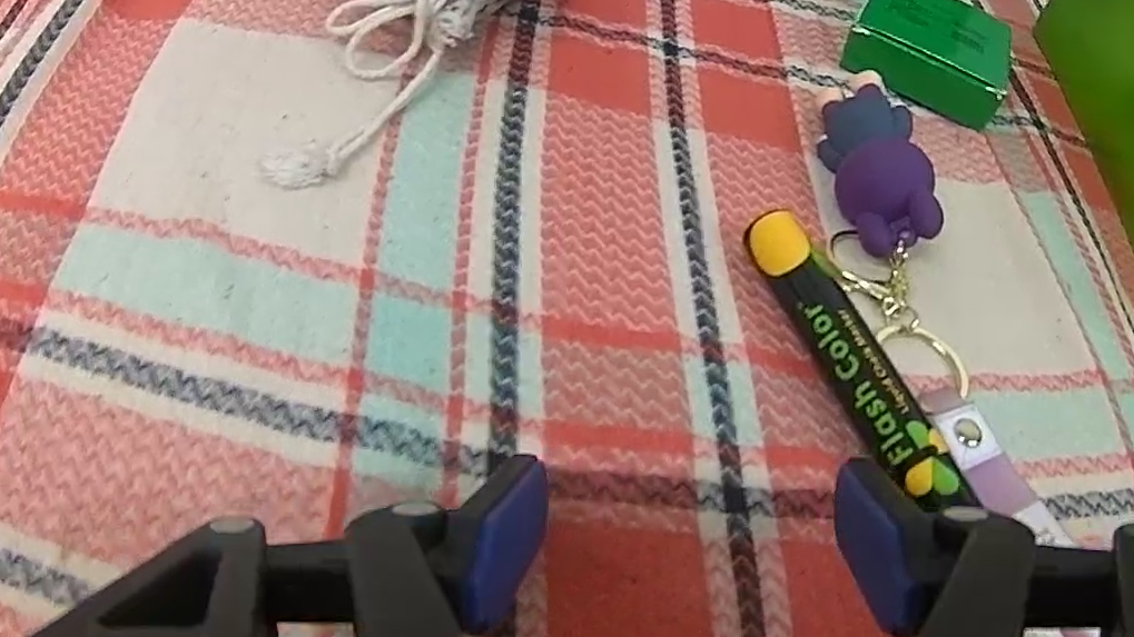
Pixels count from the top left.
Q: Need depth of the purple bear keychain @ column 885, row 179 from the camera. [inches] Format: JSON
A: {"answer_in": 8.9}
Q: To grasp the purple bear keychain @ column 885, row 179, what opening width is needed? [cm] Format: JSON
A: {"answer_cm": 2.7}
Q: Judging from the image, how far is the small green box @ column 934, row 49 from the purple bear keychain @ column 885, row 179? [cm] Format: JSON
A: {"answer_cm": 8.0}
